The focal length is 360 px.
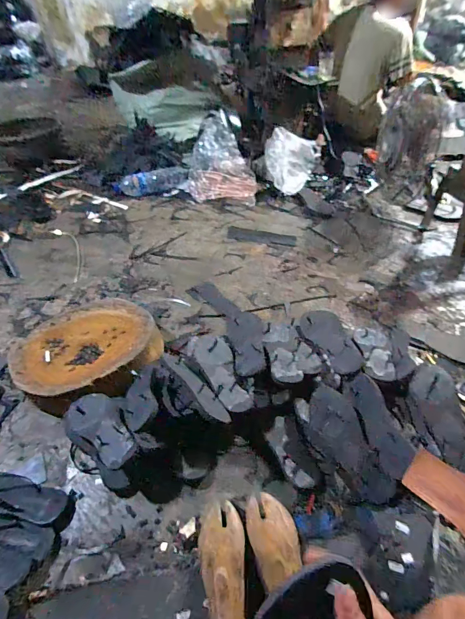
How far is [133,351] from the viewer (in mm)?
891

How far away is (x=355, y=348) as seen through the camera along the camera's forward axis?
83.7 centimetres

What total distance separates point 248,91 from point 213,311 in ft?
4.738

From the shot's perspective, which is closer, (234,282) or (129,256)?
(234,282)

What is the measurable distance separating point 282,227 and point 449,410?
0.973 meters

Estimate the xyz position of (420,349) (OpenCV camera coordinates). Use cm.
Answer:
(50.7, 11.0, 94.2)

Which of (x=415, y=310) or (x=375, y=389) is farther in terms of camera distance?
(x=415, y=310)

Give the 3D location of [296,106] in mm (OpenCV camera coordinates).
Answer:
(323, -996, 1900)

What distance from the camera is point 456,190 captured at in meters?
1.258

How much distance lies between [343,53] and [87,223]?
1569mm

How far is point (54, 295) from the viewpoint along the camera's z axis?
1.266m

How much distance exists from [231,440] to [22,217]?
1.349 metres

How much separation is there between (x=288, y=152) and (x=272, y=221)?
0.369 meters

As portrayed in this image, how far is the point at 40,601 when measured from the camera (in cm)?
56.6

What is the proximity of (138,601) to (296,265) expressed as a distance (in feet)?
3.484

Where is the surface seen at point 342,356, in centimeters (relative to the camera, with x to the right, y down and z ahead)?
(26.0, 11.4, 83.3)

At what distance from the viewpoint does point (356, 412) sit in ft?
2.383

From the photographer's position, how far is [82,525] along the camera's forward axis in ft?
2.182

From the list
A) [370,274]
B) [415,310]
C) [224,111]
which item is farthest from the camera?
[224,111]

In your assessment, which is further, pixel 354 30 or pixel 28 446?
pixel 354 30

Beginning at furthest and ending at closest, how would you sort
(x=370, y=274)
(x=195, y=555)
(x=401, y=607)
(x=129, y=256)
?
(x=129, y=256)
(x=370, y=274)
(x=195, y=555)
(x=401, y=607)

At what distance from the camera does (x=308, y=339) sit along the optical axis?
888 millimetres

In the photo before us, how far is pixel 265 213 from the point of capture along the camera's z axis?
1556 mm
